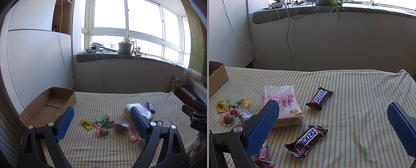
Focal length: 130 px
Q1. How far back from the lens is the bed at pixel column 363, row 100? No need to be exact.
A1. Around 30 cm.

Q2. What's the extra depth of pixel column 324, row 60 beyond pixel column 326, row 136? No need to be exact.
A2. Depth difference is 52 cm.

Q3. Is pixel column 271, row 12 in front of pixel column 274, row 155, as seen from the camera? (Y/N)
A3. N

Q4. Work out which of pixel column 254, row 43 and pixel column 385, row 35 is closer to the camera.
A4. The closer one is pixel column 385, row 35.

